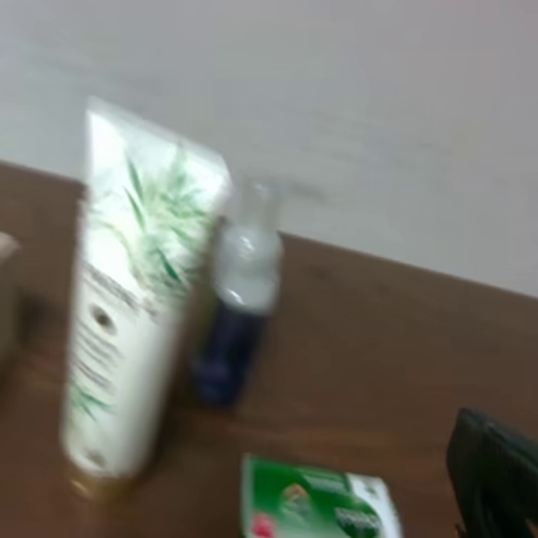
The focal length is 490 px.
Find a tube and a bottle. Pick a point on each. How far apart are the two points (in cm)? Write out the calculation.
Tube: at (159, 180), depth: about 18.6 cm
Bottle: at (248, 256), depth: about 30.5 cm
Difference across the image: about 5.1 cm
Depth difference = 30.5 - 18.6 = 11.9 cm
Straight-line distance = sqrt(difference across the image^2 + depth difference^2) = sqrt(5.1^2 + 11.9^2) = 12.9 cm
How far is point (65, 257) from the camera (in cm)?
47.5
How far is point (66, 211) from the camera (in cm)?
55.2
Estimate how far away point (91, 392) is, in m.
0.239
